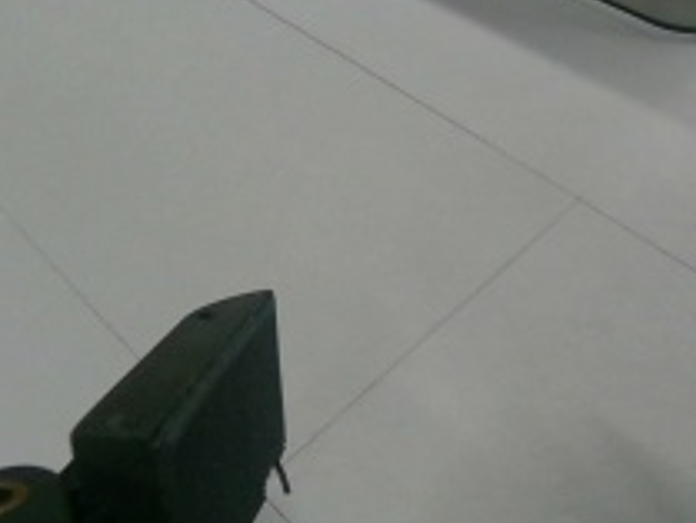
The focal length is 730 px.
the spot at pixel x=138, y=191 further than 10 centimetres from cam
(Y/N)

Y

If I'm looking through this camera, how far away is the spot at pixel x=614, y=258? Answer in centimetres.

15.1 centimetres

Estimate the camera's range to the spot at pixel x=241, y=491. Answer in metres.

0.083 metres

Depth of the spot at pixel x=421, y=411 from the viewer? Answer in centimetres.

13.8 centimetres

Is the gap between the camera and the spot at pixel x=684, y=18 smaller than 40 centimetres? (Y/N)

Y

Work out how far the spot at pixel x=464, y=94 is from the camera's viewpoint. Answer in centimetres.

19.0 centimetres

